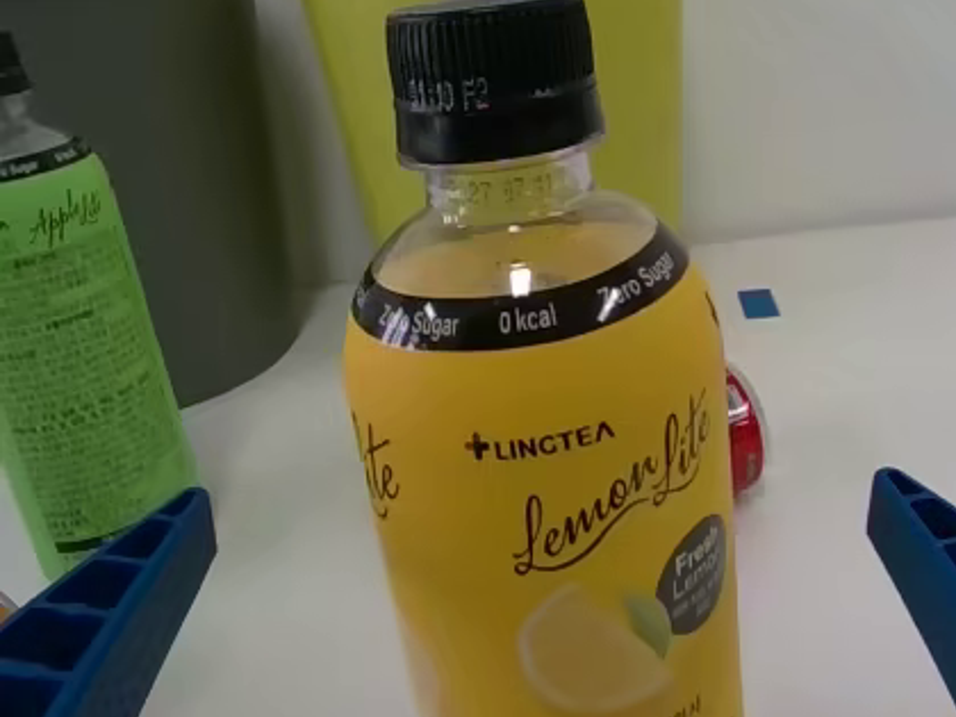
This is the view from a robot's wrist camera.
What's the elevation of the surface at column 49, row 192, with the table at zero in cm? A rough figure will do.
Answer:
16 cm
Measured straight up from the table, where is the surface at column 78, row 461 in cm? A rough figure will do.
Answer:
6 cm
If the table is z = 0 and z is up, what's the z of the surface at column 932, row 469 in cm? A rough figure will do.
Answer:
0 cm
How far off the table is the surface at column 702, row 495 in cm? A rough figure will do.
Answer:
13 cm
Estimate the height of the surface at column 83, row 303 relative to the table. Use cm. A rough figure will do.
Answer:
12 cm
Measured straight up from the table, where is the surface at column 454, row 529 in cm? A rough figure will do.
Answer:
14 cm
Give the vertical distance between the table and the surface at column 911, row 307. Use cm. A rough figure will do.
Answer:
0 cm
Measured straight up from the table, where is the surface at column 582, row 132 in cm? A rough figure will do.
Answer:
19 cm
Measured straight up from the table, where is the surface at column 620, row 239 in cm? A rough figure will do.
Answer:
18 cm
